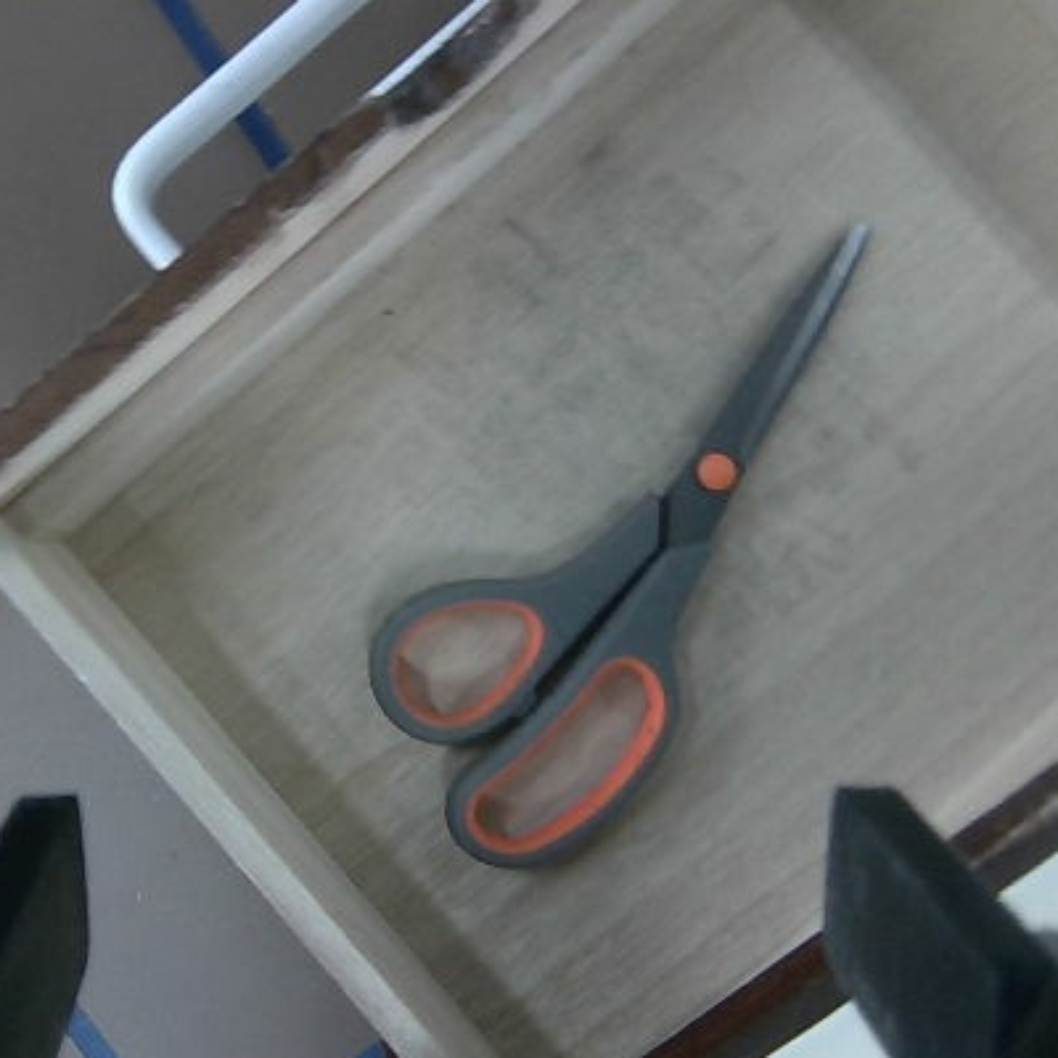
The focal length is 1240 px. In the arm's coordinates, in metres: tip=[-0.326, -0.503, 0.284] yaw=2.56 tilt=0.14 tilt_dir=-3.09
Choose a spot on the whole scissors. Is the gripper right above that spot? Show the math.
Whole scissors: pixel (562, 651)
Where the gripper would land: (352, 566)
Offset right in the picture ≈ 0.053 m
Offset up in the picture ≈ -0.021 m
Picture right, in the arm's axes = (cos(yaw), sin(yaw)) = (cos(2.56), sin(2.56)) = (-0.836, 0.549)
Picture up, in the arm's axes = (-sin(yaw), cos(yaw)) = (-0.549, -0.836)
Move = offset right * picture right + offset up * picture up = 0.053 * (-0.836, 0.549) + (-0.021) * (-0.549, -0.836) = (-0.033, 0.047) m
New position = tip + move = (-0.326, -0.503) + (-0.033, 0.047) = (-0.359, -0.456) m
Length of the move = sqrt((-0.033)^2 + 0.047^2) = 0.057 m
Lined up (within 0.02 m)? 0.057 >= 0.02, so no
